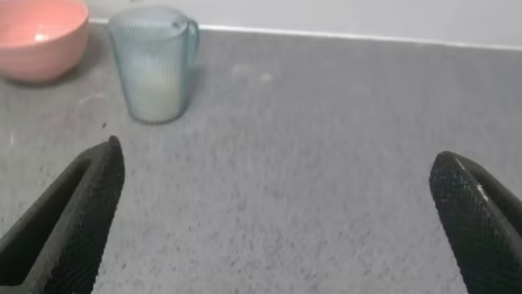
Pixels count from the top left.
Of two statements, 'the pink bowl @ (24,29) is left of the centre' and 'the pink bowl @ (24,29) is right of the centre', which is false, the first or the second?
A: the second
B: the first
A
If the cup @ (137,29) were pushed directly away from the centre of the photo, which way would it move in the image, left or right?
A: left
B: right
A
